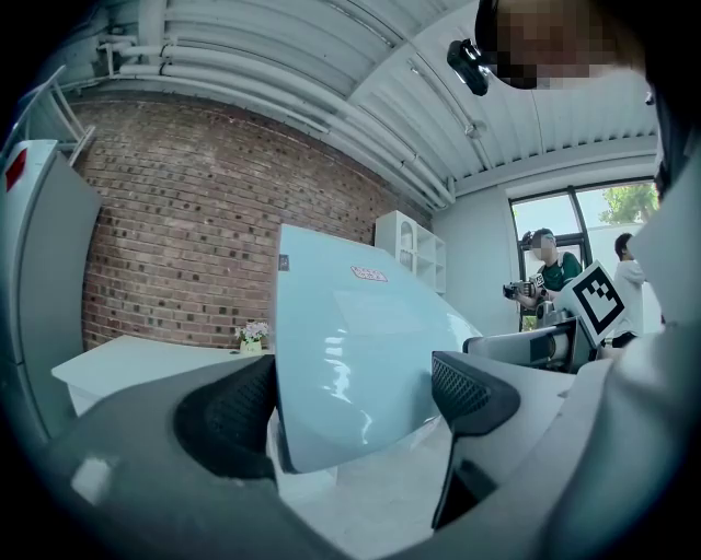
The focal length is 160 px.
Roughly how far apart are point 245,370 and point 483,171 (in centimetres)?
287.7

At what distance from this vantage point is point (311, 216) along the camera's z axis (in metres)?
1.213

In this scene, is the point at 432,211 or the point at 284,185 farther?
the point at 432,211

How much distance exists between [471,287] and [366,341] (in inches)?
82.56

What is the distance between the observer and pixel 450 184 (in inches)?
78.09

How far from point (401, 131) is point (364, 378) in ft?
7.063

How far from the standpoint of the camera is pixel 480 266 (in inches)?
65.03

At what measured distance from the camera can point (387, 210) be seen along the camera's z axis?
1.756m

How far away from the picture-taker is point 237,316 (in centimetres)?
87.4

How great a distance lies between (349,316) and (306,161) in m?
1.519

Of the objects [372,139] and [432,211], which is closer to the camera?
[372,139]

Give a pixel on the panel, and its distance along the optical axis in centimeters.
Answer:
(351, 351), 10.3 centimeters

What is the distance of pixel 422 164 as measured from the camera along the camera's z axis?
57.79 inches

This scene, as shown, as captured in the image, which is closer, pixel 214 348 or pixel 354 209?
pixel 214 348

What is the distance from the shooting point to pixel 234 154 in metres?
0.864

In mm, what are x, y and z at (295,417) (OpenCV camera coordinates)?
(-29, 73, 67)

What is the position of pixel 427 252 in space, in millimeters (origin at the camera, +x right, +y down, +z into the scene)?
(836, -265, 1726)

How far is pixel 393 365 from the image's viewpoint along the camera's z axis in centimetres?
10.4
